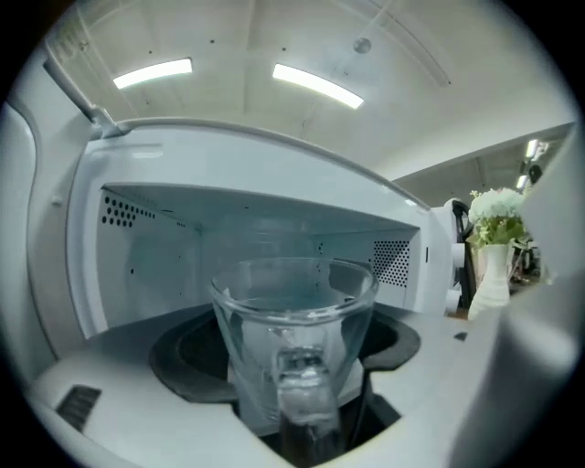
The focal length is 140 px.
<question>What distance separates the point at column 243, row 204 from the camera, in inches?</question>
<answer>3.1 inches</answer>
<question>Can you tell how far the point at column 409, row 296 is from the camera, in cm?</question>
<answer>14.5 centimetres</answer>
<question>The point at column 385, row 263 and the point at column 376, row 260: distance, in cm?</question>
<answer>1.8 centimetres</answer>
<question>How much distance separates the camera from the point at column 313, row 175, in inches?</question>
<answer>2.9 inches</answer>
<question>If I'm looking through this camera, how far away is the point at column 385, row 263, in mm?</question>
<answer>184 millimetres</answer>
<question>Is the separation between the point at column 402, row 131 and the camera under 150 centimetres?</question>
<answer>no</answer>
